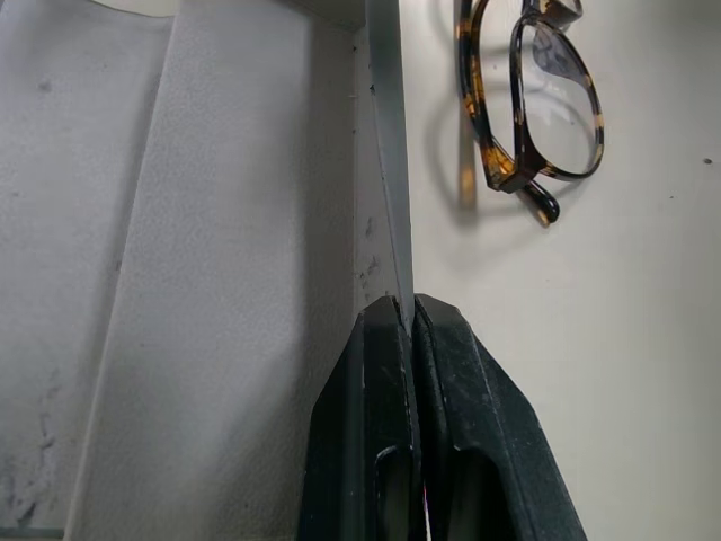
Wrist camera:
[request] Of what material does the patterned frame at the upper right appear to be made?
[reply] It appears to be plastic.
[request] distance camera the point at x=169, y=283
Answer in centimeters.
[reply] 10.0
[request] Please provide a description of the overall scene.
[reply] Two dark gripper jaws extend from the bottom of the view, meeting near a thin, upright grey edge. To the right, a pair of glasses rests on a pale surface, while a recessed grey area with scuff marks occupies the left side.
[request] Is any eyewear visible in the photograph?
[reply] Yes, it is.
